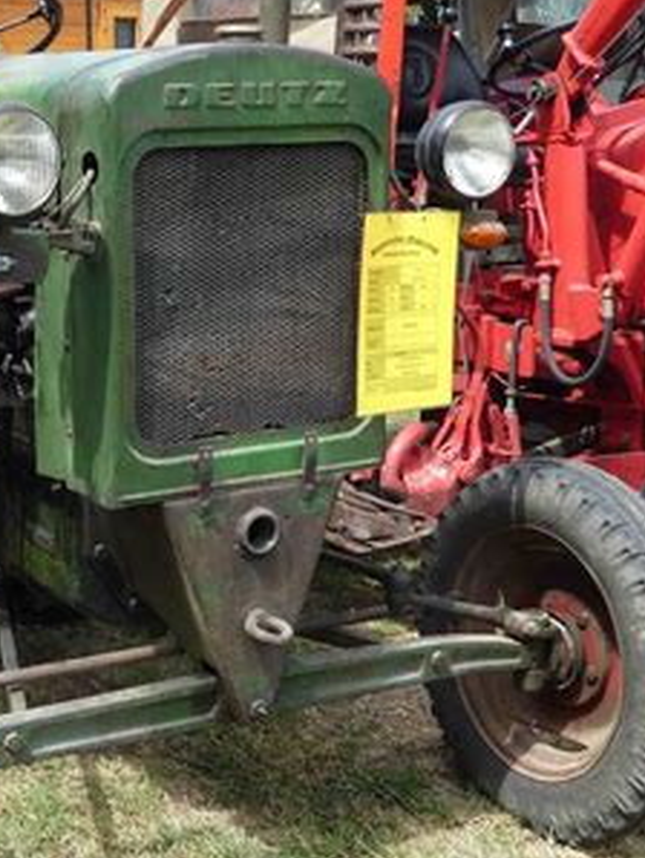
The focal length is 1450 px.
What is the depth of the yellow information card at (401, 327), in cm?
246.1
